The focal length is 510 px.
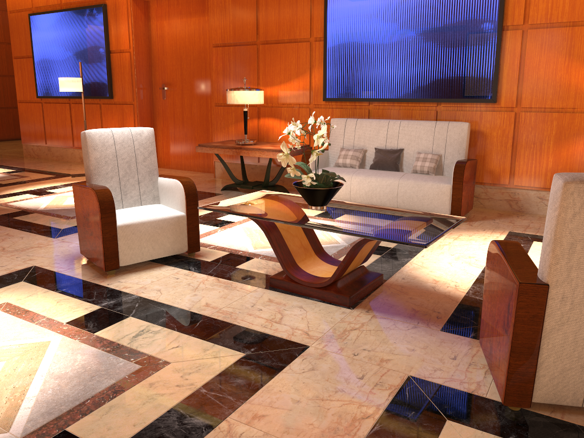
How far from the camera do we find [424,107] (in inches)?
222

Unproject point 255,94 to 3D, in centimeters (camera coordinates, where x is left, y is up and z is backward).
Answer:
(43, 123, -596)

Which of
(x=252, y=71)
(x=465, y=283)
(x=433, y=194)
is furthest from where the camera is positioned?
(x=252, y=71)

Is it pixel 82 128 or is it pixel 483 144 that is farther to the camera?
pixel 82 128

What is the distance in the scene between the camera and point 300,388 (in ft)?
7.06

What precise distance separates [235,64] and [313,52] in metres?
1.19

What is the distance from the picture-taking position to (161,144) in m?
8.33

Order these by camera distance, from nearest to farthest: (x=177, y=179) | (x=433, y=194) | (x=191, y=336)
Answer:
(x=191, y=336)
(x=177, y=179)
(x=433, y=194)

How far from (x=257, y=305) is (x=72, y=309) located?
1072 millimetres

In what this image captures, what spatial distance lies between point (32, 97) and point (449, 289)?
876cm

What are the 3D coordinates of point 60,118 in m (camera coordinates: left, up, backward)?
(4.13, 1.43, -9.00)

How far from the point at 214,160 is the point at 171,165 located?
128 cm

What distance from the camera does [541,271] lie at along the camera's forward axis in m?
1.82

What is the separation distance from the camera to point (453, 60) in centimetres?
531

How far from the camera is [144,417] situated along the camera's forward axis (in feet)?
6.41

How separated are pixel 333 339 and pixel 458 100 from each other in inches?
143

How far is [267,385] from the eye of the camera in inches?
85.5

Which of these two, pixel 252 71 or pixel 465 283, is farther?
pixel 252 71

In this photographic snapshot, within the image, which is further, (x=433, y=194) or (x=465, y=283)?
(x=433, y=194)

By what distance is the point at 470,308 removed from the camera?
116 inches

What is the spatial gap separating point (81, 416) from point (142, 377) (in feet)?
1.04

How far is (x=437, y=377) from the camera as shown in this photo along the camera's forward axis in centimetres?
223

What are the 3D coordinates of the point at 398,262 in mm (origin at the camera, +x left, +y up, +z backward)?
(-794, -470, -3753)
